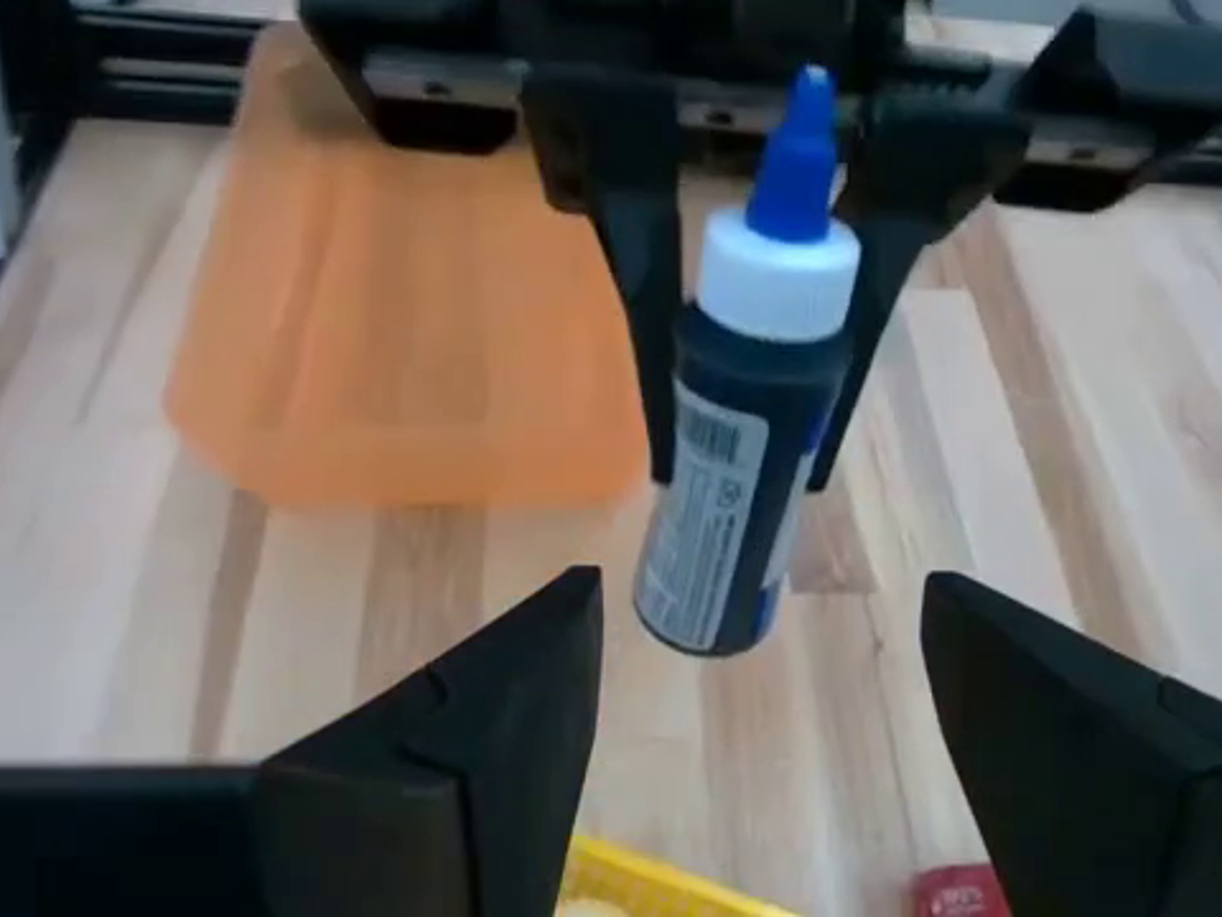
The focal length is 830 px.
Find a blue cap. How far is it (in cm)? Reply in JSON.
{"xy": [785, 215], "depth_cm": 13.9}
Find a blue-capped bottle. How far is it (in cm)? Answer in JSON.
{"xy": [765, 347], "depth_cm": 14.6}
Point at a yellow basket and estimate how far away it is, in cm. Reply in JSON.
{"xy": [617, 877], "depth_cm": 24.4}
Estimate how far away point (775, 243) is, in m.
0.141
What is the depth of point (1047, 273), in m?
0.495
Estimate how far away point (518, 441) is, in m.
0.329
